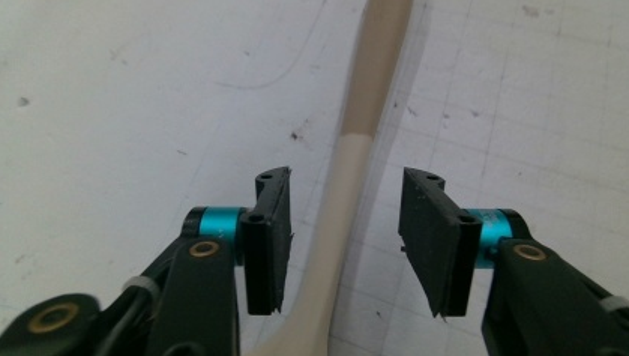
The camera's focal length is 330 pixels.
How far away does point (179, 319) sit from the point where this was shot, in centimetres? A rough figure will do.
5 centimeters

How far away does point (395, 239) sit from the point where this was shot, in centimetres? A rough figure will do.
14 centimeters

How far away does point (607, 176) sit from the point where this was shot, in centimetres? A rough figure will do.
14 centimeters

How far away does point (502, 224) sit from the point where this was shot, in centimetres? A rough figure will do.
8 centimeters

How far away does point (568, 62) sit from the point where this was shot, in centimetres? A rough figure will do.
16 centimeters

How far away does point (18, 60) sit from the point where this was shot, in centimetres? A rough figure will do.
19 centimeters

